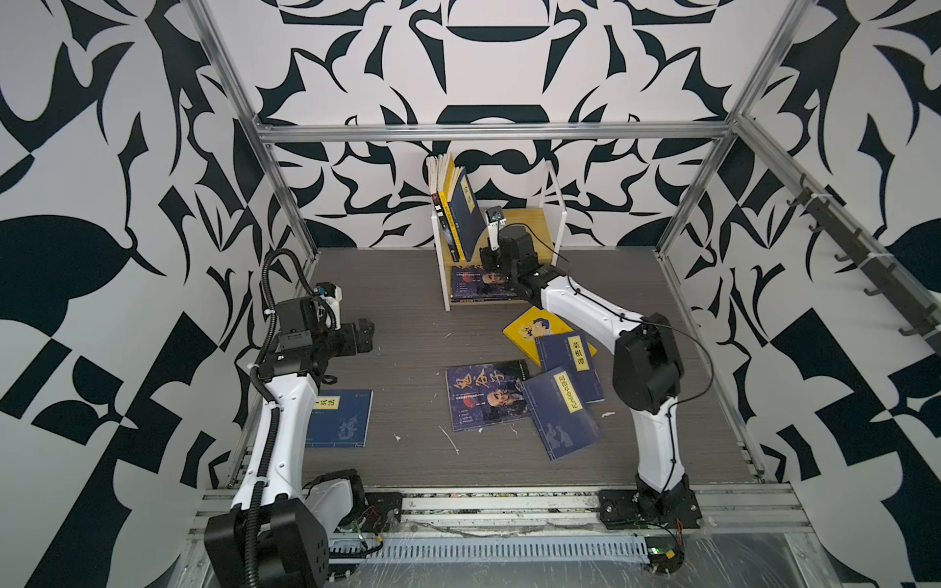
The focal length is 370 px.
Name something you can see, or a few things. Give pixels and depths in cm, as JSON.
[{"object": "large yellow book", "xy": [447, 173], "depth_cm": 81.7}, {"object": "black standing book on shelf", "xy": [433, 179], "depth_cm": 79.9}]
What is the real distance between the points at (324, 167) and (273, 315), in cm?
59.9
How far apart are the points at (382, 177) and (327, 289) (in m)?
0.483
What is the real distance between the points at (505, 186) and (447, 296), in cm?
38.2
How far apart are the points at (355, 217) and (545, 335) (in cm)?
69.7
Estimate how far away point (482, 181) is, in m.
1.099
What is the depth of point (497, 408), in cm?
88.4
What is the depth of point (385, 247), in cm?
127.5
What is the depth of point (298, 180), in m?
1.080
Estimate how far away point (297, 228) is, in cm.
117.7
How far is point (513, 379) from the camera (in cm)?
92.7
